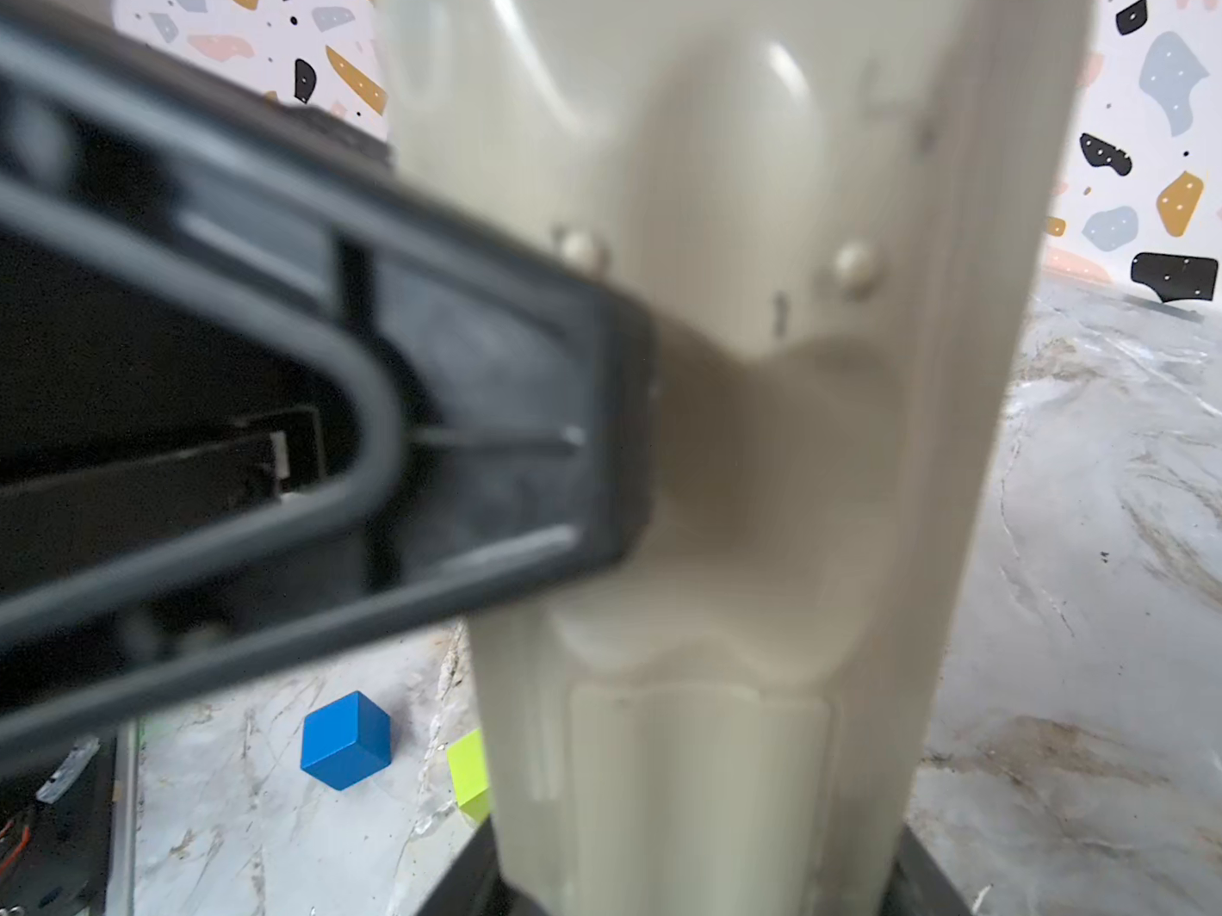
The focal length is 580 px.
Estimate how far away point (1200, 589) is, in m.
0.287
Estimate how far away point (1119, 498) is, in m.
0.330
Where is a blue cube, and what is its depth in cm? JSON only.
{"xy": [344, 745], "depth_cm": 29.2}
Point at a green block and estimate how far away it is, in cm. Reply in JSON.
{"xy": [459, 750], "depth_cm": 27.9}
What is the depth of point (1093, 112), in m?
0.438
